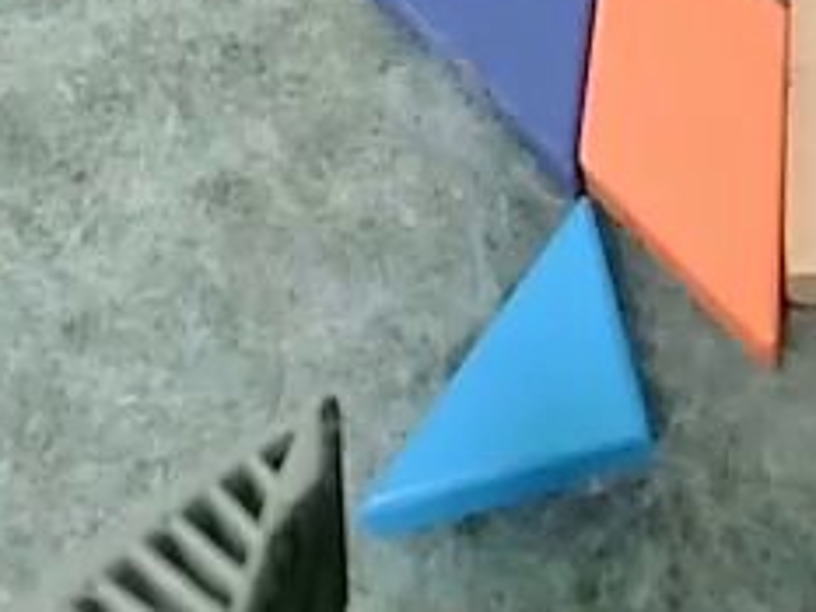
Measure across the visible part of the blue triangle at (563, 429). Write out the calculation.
Actual size: about 2.2 cm
Edge pixels: (465, 358), (621, 470)
Size in pixels = sqrt((621 - 465)^2 + (470 - 358)^2) = 192 px
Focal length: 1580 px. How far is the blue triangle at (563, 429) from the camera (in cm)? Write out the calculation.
Depth = focal length * actual size / size in pixels = 1580 * 2.2 / 192 = 18.1 cm
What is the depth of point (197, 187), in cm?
21.3
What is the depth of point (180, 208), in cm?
21.2
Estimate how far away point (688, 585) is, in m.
0.176
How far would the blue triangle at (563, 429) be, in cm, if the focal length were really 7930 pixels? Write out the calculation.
Depth = focal length * actual size / size in pixels = 7930 * 2.2 / 192 = 90.9 cm
